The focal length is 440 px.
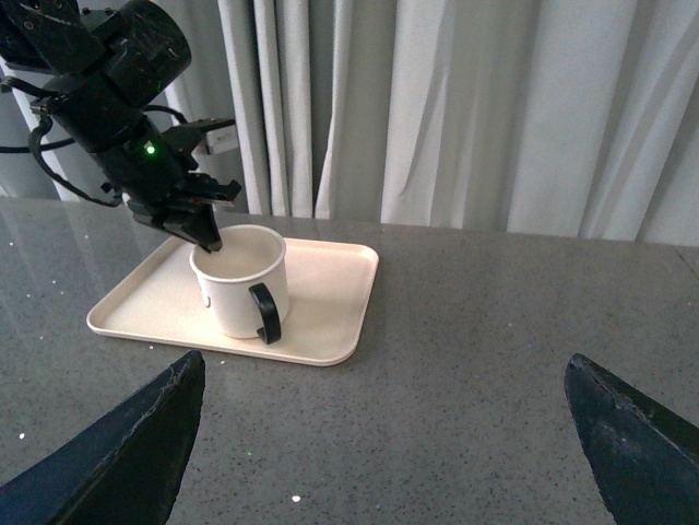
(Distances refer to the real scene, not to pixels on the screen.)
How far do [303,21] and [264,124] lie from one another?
0.155 metres

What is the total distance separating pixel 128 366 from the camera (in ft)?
1.399

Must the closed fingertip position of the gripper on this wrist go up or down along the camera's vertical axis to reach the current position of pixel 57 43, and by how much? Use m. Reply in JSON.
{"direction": "up", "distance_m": 0.167}

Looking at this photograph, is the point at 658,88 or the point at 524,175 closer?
the point at 658,88

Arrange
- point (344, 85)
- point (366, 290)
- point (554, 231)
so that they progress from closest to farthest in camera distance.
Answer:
point (366, 290)
point (344, 85)
point (554, 231)

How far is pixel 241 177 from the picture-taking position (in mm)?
709

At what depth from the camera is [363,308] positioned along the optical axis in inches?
19.28

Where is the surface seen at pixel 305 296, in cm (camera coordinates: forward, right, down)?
(51.8, -5.3, 3.5)

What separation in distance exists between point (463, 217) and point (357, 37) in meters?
0.288

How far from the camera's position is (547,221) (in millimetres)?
625

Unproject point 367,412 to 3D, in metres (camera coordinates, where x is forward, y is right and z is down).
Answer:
(0.378, 0.015, 0.126)

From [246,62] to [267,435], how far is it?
1.544 ft

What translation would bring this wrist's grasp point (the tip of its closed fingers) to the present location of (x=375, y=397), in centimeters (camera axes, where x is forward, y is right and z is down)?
(29.2, 1.5, 9.5)

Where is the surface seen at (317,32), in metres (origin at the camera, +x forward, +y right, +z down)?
(0.549, -0.041, -0.299)

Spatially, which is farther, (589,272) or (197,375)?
(589,272)

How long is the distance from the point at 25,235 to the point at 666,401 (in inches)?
33.29

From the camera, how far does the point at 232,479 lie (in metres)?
0.327

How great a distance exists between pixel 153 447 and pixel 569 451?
35.9 cm

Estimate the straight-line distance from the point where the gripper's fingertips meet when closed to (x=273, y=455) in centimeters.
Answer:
28.3

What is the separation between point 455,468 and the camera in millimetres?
333

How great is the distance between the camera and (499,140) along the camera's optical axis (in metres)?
0.595

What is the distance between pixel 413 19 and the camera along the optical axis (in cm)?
50.4

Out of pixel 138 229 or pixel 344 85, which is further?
pixel 138 229

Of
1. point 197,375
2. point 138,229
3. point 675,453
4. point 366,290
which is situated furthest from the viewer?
point 138,229

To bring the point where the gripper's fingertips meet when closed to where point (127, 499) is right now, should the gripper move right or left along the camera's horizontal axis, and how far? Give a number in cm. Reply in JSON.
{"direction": "left", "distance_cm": 4.4}

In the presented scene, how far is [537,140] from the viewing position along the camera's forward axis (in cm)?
56.0

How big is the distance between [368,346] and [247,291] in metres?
0.135
